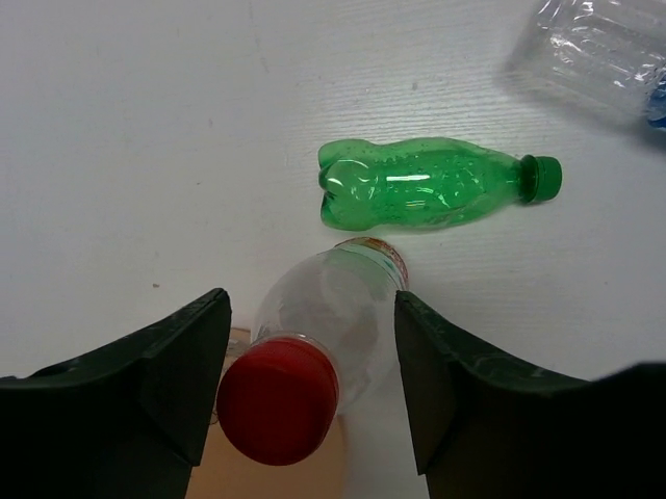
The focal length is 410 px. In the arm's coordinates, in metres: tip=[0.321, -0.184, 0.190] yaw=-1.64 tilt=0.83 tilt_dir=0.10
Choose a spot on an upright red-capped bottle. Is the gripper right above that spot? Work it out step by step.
Upright red-capped bottle: at (311, 349)
Where the gripper would land: (310, 299)
Offset right in the picture ~ 0.009 m
Offset up in the picture ~ -0.007 m
Picture right, in the arm's axes = (cos(yaw), sin(yaw)) = (cos(-1.64), sin(-1.64)) = (-0.069, -0.998)
Picture up, in the arm's axes = (-sin(yaw), cos(yaw)) = (0.998, -0.069)
Move = offset right * picture right + offset up * picture up = 0.009 * (-0.069, -0.998) + (-0.007) * (0.998, -0.069) = (-0.008, -0.008) m
New position = tip + move = (0.321, -0.184) + (-0.008, -0.008) = (0.313, -0.192) m
Length of the move = sqrt((-0.008)**2 + (-0.008)**2) = 0.011 m
Lined up (within 0.02 m)? 0.011 < 0.02, so yes
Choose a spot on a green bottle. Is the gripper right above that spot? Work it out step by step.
Green bottle: at (426, 192)
Where the gripper would land: (310, 299)
Offset right in the picture ~ 0.046 m
Offset up in the picture ~ 0.047 m
Picture right, in the arm's axes = (cos(yaw), sin(yaw)) = (cos(-1.64), sin(-1.64)) = (-0.069, -0.998)
Picture up, in the arm's axes = (-sin(yaw), cos(yaw)) = (0.998, -0.069)
Move = offset right * picture right + offset up * picture up = 0.046 * (-0.069, -0.998) + 0.047 * (0.998, -0.069) = (0.044, -0.049) m
New position = tip + move = (0.321, -0.184) + (0.044, -0.049) = (0.365, -0.233) m
Length of the move = sqrt(0.044**2 + (-0.049)**2) = 0.066 m
Lined up (within 0.02 m)? 0.066 >= 0.02, so no
